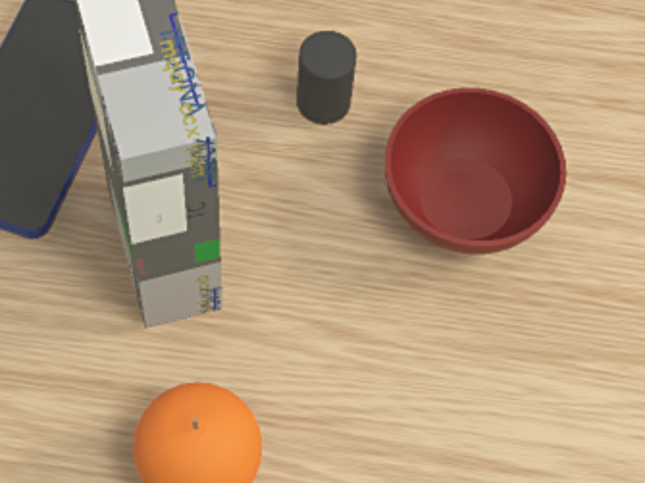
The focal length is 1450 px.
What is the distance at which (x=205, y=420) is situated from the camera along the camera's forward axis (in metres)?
0.66

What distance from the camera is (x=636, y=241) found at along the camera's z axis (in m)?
0.78

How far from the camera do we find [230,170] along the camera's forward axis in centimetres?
78.8

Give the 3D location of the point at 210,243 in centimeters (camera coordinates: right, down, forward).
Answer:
(-5.3, 0.1, 67.9)

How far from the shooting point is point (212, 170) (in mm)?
617

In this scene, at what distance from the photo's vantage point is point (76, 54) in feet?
2.65

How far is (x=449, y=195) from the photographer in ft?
2.57

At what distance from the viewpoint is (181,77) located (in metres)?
0.60

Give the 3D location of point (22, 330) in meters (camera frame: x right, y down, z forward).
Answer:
(-0.154, 0.046, 0.740)

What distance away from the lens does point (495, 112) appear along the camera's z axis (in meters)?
0.78

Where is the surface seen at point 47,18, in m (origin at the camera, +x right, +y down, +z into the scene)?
(-0.156, -0.127, 0.817)

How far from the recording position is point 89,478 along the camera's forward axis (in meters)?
0.71
